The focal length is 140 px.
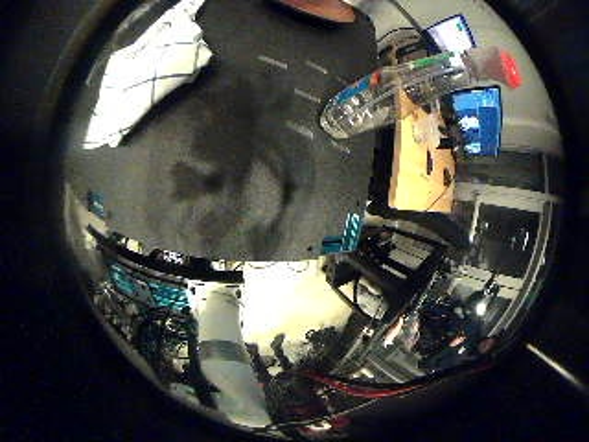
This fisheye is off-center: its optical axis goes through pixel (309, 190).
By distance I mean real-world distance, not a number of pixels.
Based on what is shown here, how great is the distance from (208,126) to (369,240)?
1.474m

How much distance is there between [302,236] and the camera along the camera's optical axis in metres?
0.222

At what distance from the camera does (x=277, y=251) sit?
20.2 centimetres

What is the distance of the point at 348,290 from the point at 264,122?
206.0cm

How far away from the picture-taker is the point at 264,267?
105.5 centimetres

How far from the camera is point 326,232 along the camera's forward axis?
245mm

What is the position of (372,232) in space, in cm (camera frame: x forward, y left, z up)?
(132.5, -60.0, -47.2)

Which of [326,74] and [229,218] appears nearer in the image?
[229,218]

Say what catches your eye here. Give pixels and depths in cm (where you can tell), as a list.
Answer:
- dark tabletop (240, 174): 17.0 cm
- wooden desk (418, 166): 44.5 cm
- clear spray bottle (387, 91)

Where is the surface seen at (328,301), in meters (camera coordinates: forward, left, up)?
(1.441, -0.177, -1.454)

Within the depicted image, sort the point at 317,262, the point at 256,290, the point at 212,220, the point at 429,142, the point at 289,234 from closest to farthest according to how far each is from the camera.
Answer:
the point at 212,220 → the point at 289,234 → the point at 429,142 → the point at 256,290 → the point at 317,262

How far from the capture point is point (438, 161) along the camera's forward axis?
0.612m

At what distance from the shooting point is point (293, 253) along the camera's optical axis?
0.708 ft

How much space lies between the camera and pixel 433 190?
57.1 centimetres

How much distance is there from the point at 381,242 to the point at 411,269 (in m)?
0.441

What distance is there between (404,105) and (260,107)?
18.2 cm

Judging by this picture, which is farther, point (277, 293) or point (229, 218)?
point (277, 293)

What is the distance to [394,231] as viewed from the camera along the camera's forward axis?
133.0 cm
